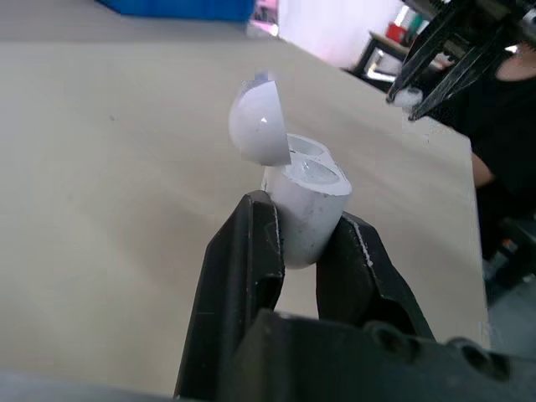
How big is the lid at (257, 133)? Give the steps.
Actual size: about 2.0 cm
Edges: (249, 81), (263, 165)
Size in pixels = sqrt((263 - 249)^2 + (165 - 81)^2) = 85 px
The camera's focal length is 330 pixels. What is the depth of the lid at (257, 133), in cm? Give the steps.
Distance from the camera = focal length * actual size / size in pixels = 330 * 2.0 / 85 = 7.8 cm
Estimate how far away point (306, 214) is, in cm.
7.7
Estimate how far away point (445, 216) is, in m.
0.30
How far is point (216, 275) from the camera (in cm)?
6.4
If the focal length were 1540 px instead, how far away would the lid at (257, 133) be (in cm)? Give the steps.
Distance from the camera = focal length * actual size / size in pixels = 1540 * 2.0 / 85 = 36.2 cm
